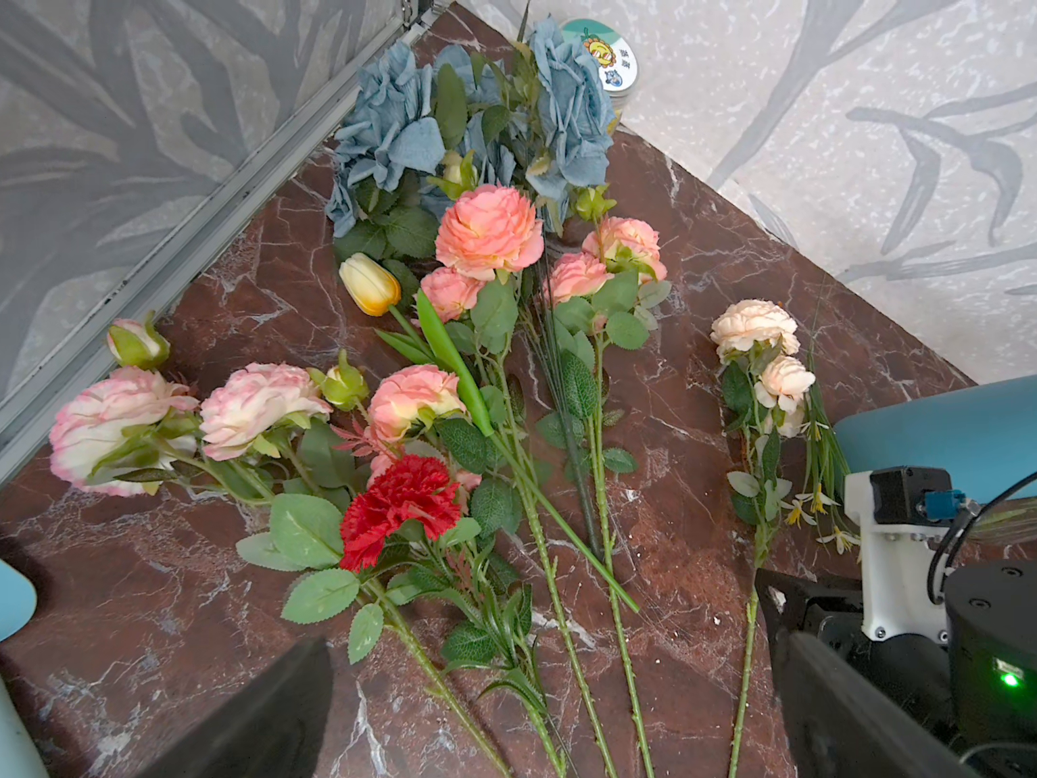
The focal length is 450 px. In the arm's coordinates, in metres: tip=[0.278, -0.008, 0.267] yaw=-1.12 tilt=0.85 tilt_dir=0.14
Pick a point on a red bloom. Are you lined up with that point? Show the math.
Red bloom: pixel (414, 491)
Going straight down, the gripper lands at: (442, 601)
Error right in the image ~ -0.024 m
Error up in the image ~ 0.055 m
Image right, in the arm's axes = (cos(yaw), sin(yaw)) = (cos(-1.12), sin(-1.12)) = (0.436, -0.900)
Image up, in the arm's axes = (-sin(yaw), cos(yaw)) = (0.900, 0.436)
Move = error right * image right + error up * image up = -0.024 * (0.436, -0.900) + 0.055 * (0.900, 0.436) = (0.039, 0.046) m
New position = tip + move = (0.278, -0.008) + (0.039, 0.046) = (0.317, 0.038) m
Length of the move = sqrt(0.039**2 + 0.046**2) = 0.060 m
Lined up (within 0.02 m)? 0.060 >= 0.02, so no
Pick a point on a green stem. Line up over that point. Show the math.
Green stem: pixel (374, 587)
Going straight down, the gripper lands at: (442, 601)
Error right in the image ~ -0.040 m
Error up in the image ~ 0.007 m
Image right, in the arm's axes = (cos(yaw), sin(yaw)) = (cos(-1.12), sin(-1.12)) = (0.436, -0.900)
Image up, in the arm's axes = (-sin(yaw), cos(yaw)) = (0.900, 0.436)
Move = error right * image right + error up * image up = -0.040 * (0.436, -0.900) + 0.007 * (0.900, 0.436) = (-0.011, 0.039) m
New position = tip + move = (0.278, -0.008) + (-0.011, 0.039) = (0.267, 0.031) m
Length of the move = sqrt((-0.011)**2 + 0.039**2) = 0.041 m
Lined up to begin with (within 0.02 m)? 0.041 >= 0.02, so no
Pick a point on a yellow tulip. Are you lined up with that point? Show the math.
Yellow tulip: pixel (369, 282)
Going straight down, the gripper lands at: (442, 601)
Error right in the image ~ -0.066 m
Error up in the image ~ 0.201 m
Image right, in the arm's axes = (cos(yaw), sin(yaw)) = (cos(-1.12), sin(-1.12)) = (0.436, -0.900)
Image up, in the arm's axes = (-sin(yaw), cos(yaw)) = (0.900, 0.436)
Move = error right * image right + error up * image up = -0.066 * (0.436, -0.900) + 0.201 * (0.900, 0.436) = (0.152, 0.147) m
New position = tip + move = (0.278, -0.008) + (0.152, 0.147) = (0.430, 0.139) m
Length of the move = sqrt(0.152**2 + 0.147**2) = 0.211 m
Lined up (within 0.02 m)? 0.211 >= 0.02, so no
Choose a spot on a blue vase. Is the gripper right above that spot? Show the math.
Blue vase: pixel (991, 432)
Going straight down, the gripper lands at: (442, 601)
Error right in the image ~ 0.388 m
Error up in the image ~ 0.109 m
Image right, in the arm's axes = (cos(yaw), sin(yaw)) = (cos(-1.12), sin(-1.12)) = (0.436, -0.900)
Image up, in the arm's axes = (-sin(yaw), cos(yaw)) = (0.900, 0.436)
Move = error right * image right + error up * image up = 0.388 * (0.436, -0.900) + 0.109 * (0.900, 0.436) = (0.267, -0.302) m
New position = tip + move = (0.278, -0.008) + (0.267, -0.302) = (0.545, -0.310) m
Length of the move = sqrt(0.267**2 + (-0.302)**2) = 0.403 m
Lined up (within 0.02 m)? 0.403 >= 0.02, so no
